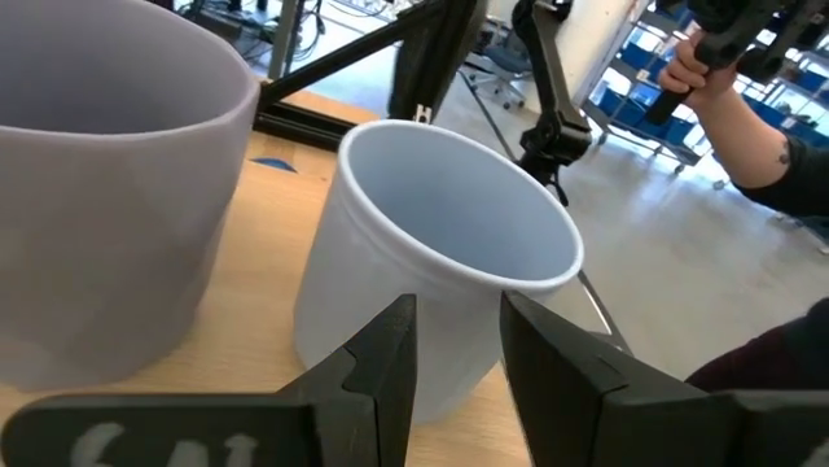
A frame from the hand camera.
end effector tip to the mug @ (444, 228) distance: 3.1 inches
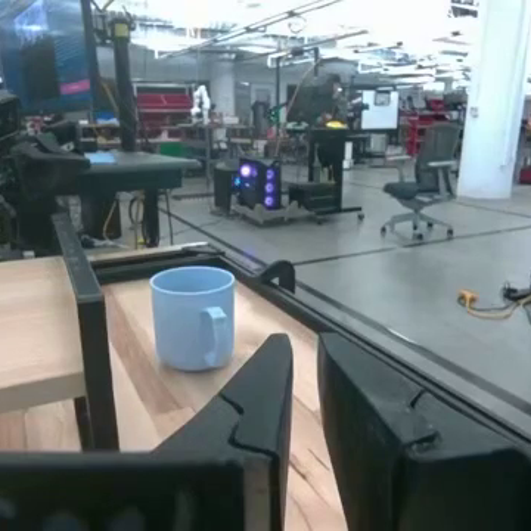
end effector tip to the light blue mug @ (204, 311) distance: 13.7 inches
